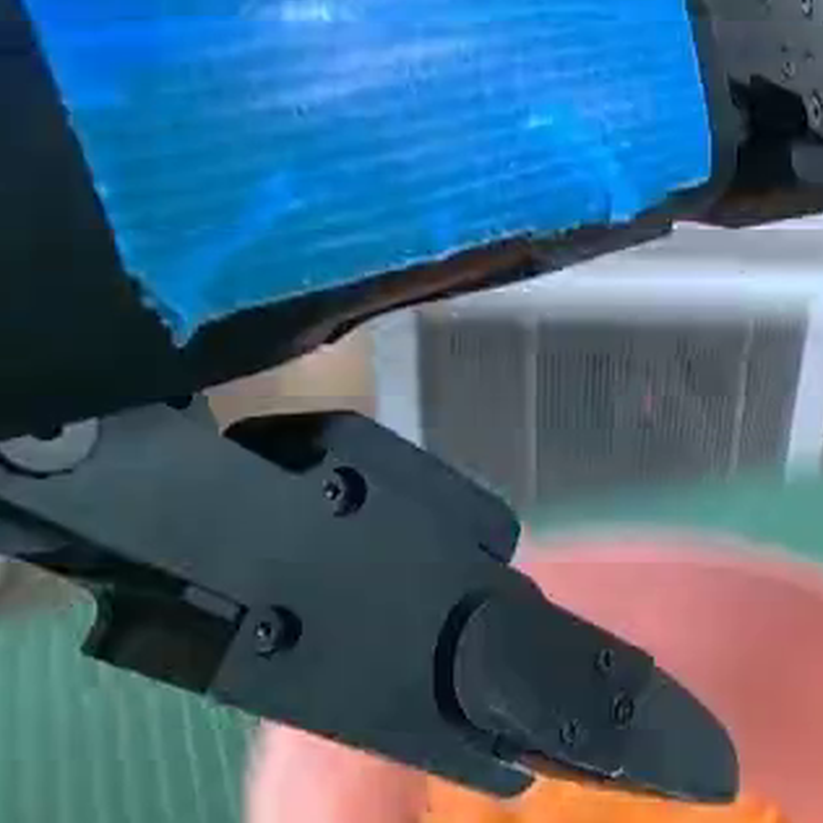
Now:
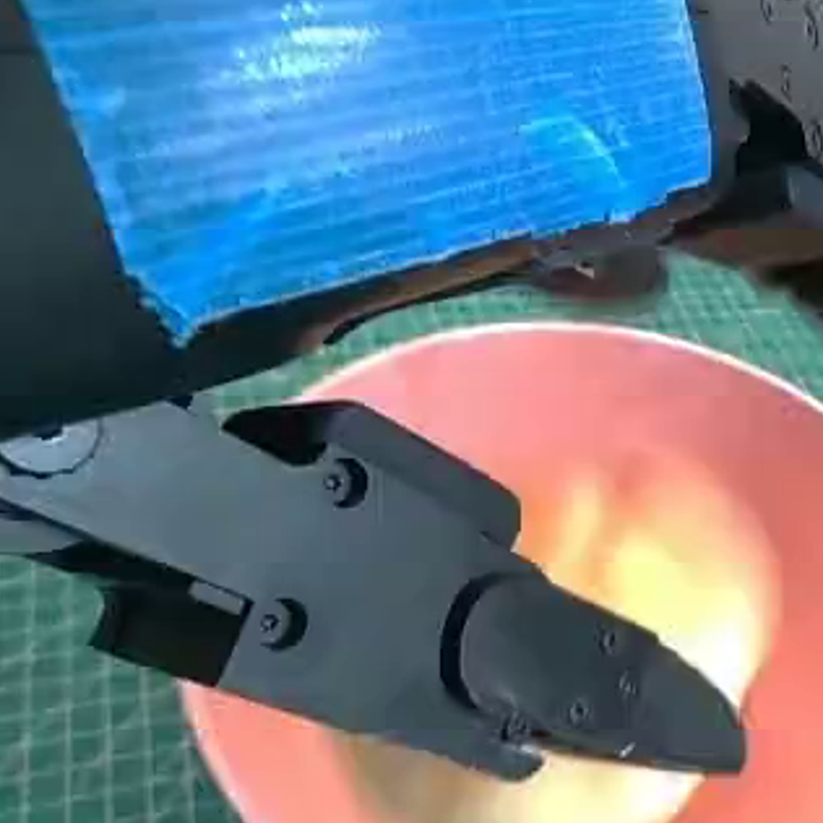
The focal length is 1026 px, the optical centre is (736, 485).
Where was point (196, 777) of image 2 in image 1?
out of view
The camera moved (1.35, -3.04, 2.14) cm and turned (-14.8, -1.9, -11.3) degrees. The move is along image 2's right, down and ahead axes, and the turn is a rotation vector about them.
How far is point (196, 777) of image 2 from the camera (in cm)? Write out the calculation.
Match in image 1: out of view, so can't triangulate
Depth ≈ 28.5 cm
